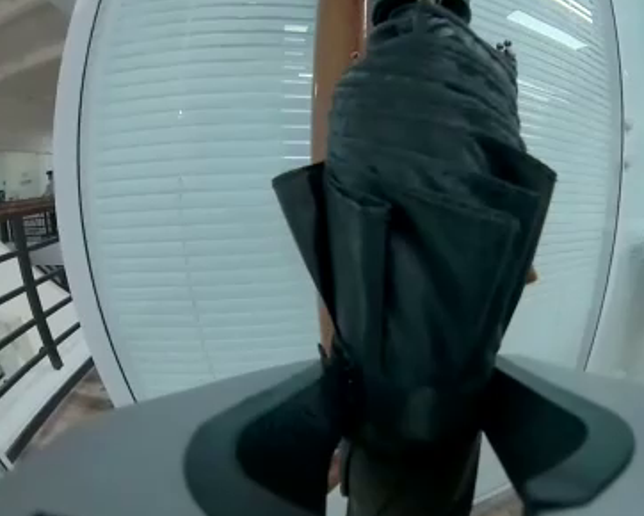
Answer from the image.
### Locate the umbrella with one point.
(x=424, y=303)

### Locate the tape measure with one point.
The camera can't see the tape measure from here.

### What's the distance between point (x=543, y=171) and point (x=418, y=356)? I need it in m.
The vector from point (x=543, y=171) to point (x=418, y=356) has a length of 0.065 m.

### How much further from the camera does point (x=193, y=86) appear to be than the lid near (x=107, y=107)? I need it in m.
I'd need a view that shows the lid, and this one doesn't.

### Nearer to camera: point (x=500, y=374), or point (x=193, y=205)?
Of point (x=500, y=374) and point (x=193, y=205), the one in front from the camera's view is point (x=500, y=374).

